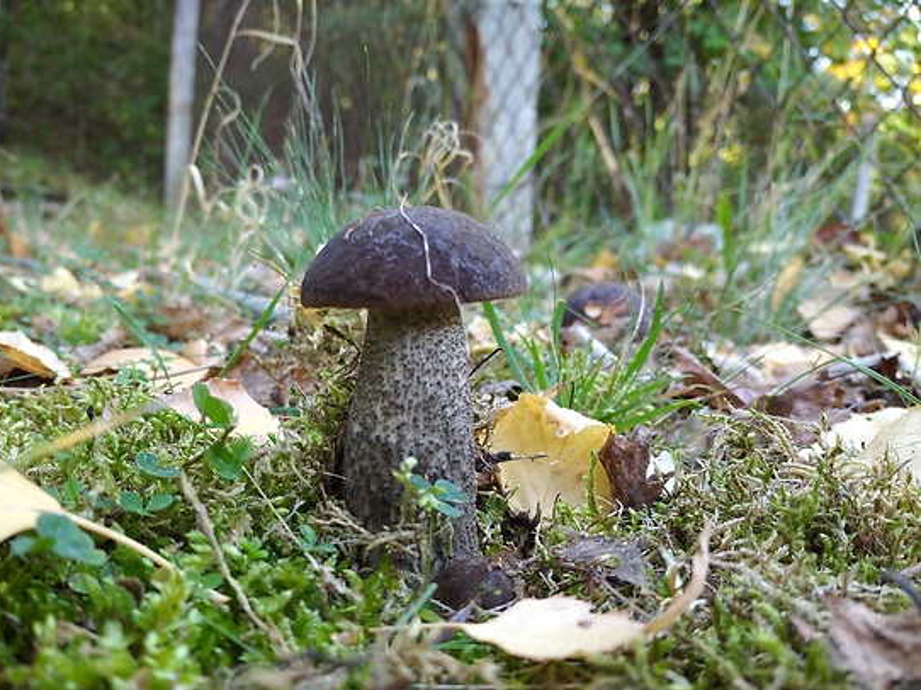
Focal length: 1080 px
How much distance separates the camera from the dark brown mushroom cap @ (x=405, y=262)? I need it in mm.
289mm.
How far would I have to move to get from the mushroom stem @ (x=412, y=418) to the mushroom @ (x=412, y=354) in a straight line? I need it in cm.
1.9cm.
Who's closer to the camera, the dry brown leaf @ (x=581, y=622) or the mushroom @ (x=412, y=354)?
The dry brown leaf.
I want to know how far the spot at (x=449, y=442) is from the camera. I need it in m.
0.326m.
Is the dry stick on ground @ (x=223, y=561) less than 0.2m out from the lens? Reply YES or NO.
NO.
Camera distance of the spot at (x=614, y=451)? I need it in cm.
35.9cm.
